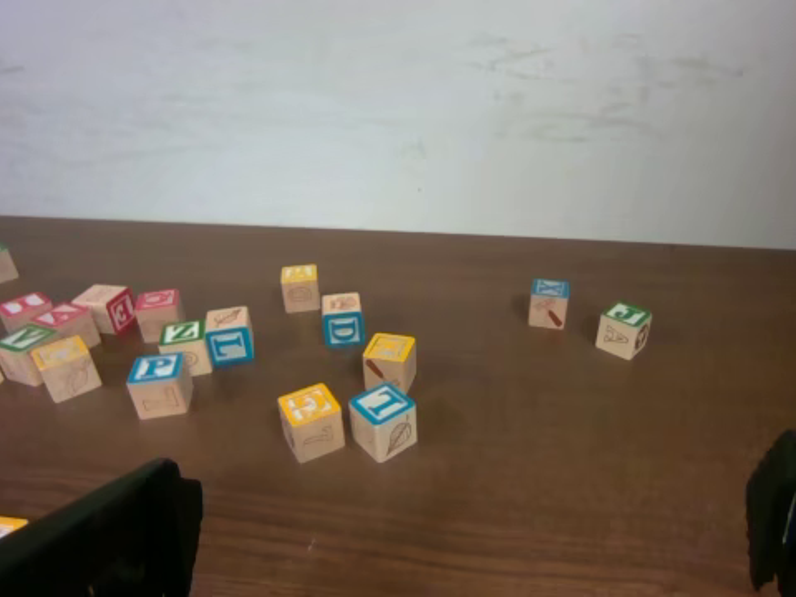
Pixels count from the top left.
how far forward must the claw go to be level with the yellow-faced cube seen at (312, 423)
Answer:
185mm from the fingertips.
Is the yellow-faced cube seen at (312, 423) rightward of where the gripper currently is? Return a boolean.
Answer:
False
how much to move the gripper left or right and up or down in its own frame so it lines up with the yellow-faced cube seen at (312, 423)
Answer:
It's 80mm to the left and 129mm down in the gripper's frame.
